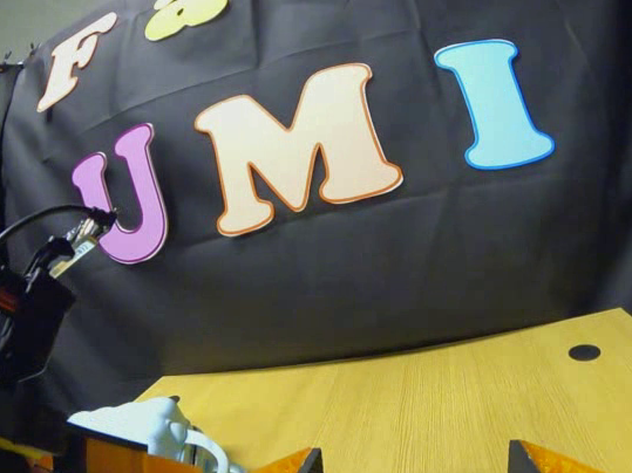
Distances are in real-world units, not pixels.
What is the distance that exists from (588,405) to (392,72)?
0.718m

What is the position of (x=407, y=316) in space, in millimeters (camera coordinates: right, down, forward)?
(174, 175, 686)

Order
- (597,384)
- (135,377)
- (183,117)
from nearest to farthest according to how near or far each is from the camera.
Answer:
(597,384)
(183,117)
(135,377)

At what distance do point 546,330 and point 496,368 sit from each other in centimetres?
16.5

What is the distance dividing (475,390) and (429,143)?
19.26 inches

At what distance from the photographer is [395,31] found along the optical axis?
0.631 meters

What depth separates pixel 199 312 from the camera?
2.618ft

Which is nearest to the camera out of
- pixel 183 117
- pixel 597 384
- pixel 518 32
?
pixel 597 384

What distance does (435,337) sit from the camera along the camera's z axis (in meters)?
0.682

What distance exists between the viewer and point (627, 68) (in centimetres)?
50.1

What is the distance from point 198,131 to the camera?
0.738 meters

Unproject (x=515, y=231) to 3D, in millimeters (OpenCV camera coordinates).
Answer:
(355, -20, 606)

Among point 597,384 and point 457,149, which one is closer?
point 597,384

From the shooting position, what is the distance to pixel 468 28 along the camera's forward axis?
593mm

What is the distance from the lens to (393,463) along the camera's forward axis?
0.393 meters

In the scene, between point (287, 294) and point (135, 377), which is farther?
point (135, 377)

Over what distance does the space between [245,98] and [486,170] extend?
1.615 feet

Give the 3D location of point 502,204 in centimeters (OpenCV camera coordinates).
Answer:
(32.6, -7.5, 60.7)

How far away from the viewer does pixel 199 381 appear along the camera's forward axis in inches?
32.64

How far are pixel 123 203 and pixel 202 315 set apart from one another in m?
0.353

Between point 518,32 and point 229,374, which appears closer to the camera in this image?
point 518,32

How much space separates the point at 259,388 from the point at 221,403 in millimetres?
93

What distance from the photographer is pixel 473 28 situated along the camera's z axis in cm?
59.1
